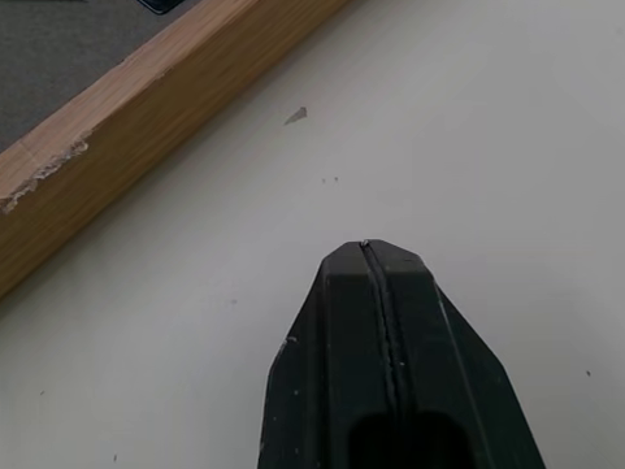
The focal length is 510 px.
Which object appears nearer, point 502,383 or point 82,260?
point 502,383

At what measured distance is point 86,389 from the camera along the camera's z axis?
10.4 cm

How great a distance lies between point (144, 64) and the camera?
106 millimetres

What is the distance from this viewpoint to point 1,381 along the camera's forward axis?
0.105m

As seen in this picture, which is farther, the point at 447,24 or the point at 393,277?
the point at 447,24

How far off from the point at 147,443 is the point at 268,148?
70mm

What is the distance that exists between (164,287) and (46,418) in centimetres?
3.4

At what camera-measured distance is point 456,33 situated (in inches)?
5.41

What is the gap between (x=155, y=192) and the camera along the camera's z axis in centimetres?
12.1

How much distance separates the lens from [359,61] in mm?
134

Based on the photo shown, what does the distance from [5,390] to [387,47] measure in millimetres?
121

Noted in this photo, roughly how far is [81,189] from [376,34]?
0.283 ft

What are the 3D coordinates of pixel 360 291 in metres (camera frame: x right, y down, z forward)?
(0.007, 0.008, 0.074)

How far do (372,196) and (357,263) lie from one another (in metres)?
0.039

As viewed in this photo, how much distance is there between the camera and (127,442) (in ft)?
0.326

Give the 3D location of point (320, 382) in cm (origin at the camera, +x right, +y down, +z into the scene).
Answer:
(0.1, 1.8, 6.4)

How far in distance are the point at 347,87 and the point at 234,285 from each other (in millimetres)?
59

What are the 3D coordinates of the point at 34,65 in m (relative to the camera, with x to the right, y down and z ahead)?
(-0.067, -0.041, 0.121)

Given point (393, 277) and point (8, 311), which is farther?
point (8, 311)

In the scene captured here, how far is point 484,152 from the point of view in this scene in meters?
0.123

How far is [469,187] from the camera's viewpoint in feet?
0.390
